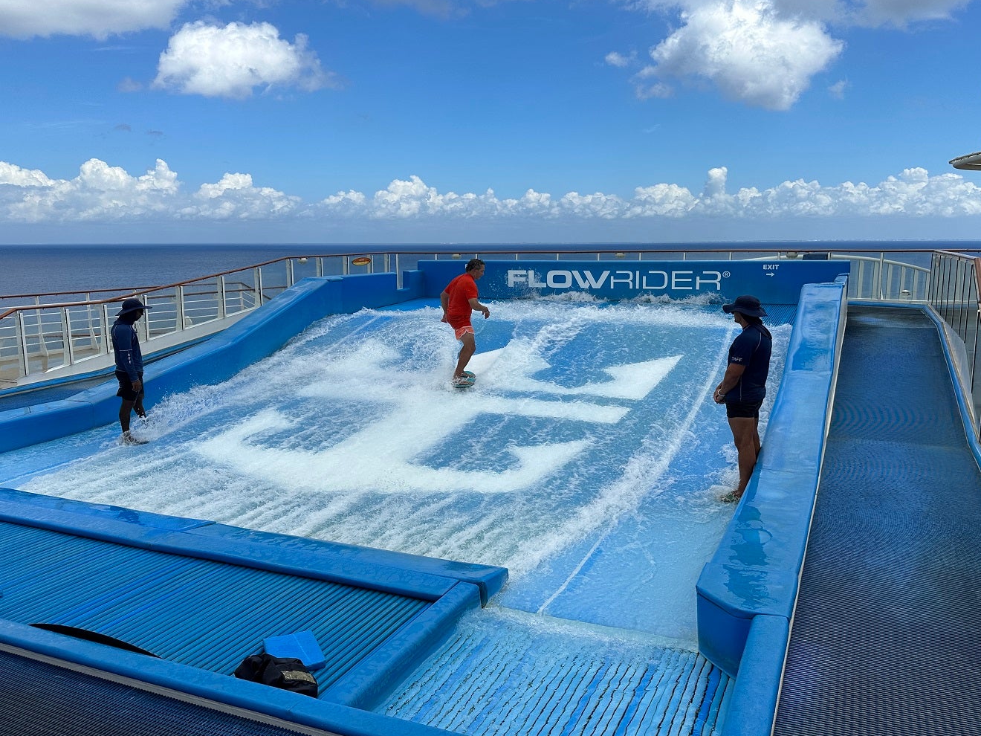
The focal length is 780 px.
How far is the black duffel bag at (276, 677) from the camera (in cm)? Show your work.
Edge pixels: (233, 672), (318, 693)
Real size ≈ 39.6 cm
Size in pixels = sqrt((318 - 233)^2 + (693 - 672)^2) = 88 px
Depth = focal length * real size / size in pixels = 780 * 39.6 / 88 = 351.0 cm
